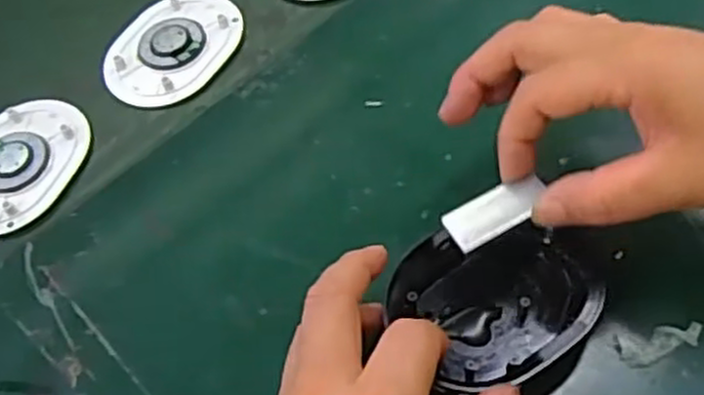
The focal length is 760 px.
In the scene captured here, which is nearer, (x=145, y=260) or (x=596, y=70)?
(x=596, y=70)

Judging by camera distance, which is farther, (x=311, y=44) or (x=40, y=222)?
(x=311, y=44)

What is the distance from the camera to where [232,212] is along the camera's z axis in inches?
14.79

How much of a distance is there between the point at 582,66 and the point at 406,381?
0.13 meters

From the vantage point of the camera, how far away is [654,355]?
1.017 feet

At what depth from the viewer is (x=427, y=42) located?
0.42 m

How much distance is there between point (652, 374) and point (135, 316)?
0.23 m

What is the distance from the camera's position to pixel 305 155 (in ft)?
1.28

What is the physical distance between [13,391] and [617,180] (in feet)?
0.89

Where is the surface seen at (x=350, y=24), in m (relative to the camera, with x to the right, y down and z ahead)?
(-0.001, -0.098, 0.434)

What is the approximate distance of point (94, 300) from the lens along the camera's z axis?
0.36m

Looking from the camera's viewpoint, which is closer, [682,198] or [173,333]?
[682,198]

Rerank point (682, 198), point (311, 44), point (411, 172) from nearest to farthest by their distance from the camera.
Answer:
point (682, 198), point (411, 172), point (311, 44)

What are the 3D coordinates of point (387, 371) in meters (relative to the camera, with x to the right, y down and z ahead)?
(0.012, 0.059, 0.257)

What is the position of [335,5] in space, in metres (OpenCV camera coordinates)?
(-0.010, -0.113, 0.450)

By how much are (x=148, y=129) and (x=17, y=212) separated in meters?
0.08

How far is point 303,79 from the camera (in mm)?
417

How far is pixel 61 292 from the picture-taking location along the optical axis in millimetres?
360

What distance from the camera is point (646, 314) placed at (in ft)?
1.05

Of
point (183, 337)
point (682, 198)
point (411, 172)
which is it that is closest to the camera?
point (682, 198)

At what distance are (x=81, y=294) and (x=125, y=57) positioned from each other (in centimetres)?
15.4

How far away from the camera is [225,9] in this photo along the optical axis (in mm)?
458

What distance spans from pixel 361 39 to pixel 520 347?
0.20 m
